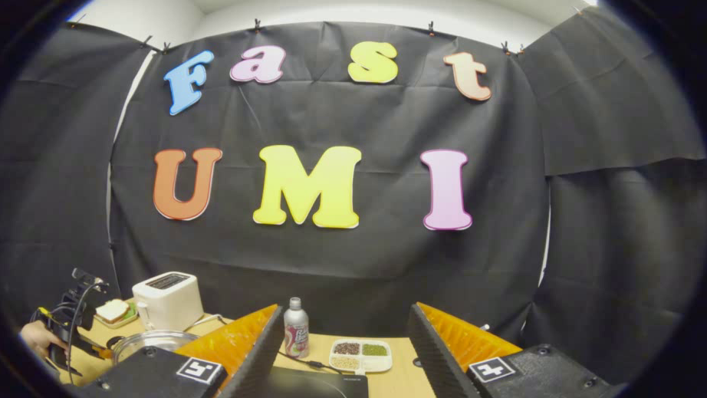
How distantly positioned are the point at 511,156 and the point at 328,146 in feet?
2.292

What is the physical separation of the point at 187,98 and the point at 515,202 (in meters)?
1.499

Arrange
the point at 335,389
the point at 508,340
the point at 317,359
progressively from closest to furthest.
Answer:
the point at 335,389
the point at 317,359
the point at 508,340

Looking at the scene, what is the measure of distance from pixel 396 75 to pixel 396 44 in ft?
0.733

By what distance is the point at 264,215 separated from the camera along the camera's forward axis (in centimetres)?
83.0

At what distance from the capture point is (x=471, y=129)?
0.834 metres

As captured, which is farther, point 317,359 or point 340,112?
point 340,112

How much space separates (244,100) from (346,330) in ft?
3.612

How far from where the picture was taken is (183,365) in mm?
55

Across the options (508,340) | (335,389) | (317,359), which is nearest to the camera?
(335,389)

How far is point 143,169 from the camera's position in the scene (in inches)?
33.18

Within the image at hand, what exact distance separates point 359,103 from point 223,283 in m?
0.938

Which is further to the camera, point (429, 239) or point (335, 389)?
point (429, 239)

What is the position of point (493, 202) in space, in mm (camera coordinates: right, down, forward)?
(509, 8, 799)

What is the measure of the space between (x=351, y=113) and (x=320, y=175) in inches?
11.52

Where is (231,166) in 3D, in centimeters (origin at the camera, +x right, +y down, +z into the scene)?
(-45.8, -14.4, 84.7)

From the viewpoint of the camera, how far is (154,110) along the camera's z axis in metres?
0.872

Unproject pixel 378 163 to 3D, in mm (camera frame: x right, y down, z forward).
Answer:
(87, -139, 850)

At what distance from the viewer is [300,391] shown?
0.326 metres

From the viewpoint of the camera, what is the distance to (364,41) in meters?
0.919

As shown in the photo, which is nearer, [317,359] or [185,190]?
[317,359]

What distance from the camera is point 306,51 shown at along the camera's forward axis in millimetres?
911

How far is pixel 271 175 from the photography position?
84.4 cm
